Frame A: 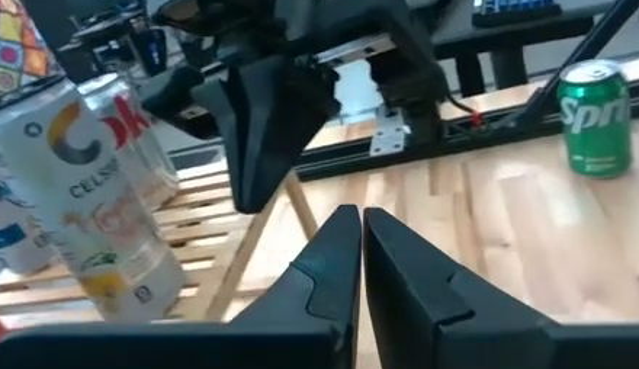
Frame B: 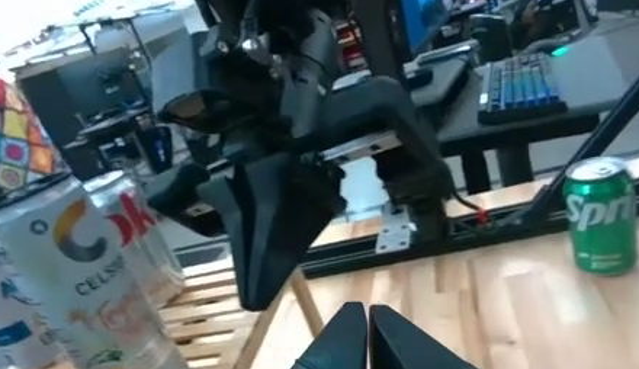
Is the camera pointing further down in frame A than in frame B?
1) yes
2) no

1

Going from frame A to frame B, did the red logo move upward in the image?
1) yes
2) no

2

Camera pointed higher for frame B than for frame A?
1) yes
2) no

1

